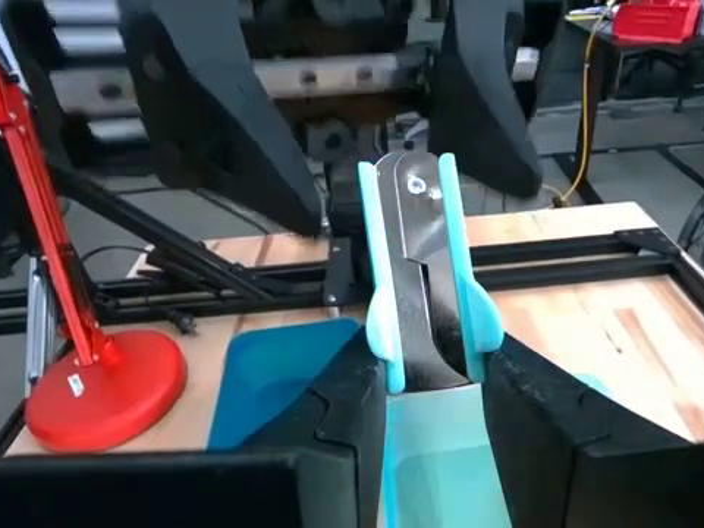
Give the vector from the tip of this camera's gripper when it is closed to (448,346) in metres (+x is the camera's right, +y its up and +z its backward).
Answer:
(0.000, 0.001, 0.009)

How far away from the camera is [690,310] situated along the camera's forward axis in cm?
50.8

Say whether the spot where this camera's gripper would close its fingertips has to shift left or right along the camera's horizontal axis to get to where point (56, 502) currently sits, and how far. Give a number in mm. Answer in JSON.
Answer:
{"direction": "left", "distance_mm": 43}

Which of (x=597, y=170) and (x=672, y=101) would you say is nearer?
(x=597, y=170)

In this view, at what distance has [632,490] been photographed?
4.6cm

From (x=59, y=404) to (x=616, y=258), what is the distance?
64.8 centimetres

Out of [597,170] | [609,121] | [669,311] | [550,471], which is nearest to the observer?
[550,471]

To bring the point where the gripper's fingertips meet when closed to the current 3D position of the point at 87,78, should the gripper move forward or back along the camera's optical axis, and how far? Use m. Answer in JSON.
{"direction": "forward", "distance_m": 0.038}

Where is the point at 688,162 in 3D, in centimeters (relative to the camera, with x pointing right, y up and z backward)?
(196.9, 59.7, -260.5)

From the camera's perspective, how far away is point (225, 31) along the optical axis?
0.132 m

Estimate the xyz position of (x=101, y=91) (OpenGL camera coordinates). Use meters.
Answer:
(-0.074, 0.052, -0.148)

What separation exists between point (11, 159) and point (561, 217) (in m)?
0.667

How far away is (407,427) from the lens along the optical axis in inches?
15.84

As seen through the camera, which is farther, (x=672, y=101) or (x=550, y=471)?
(x=672, y=101)

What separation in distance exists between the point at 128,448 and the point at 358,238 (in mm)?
321

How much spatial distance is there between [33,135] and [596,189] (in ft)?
8.264

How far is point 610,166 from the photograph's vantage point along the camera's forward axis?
2599 mm

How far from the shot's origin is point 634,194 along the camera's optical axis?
2308 millimetres

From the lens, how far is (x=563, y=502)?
0.062m

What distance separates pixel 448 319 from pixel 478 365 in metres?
0.012

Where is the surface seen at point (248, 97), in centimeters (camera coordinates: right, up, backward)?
(-2.6, 4.3, -12.5)

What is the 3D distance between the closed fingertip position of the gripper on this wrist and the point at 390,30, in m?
0.118

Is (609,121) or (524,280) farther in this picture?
(609,121)

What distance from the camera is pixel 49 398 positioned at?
49.7cm

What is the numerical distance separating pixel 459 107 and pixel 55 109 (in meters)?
0.122

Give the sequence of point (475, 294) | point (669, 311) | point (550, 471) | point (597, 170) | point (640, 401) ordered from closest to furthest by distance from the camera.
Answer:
point (550, 471), point (475, 294), point (640, 401), point (669, 311), point (597, 170)

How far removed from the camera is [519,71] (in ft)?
0.603
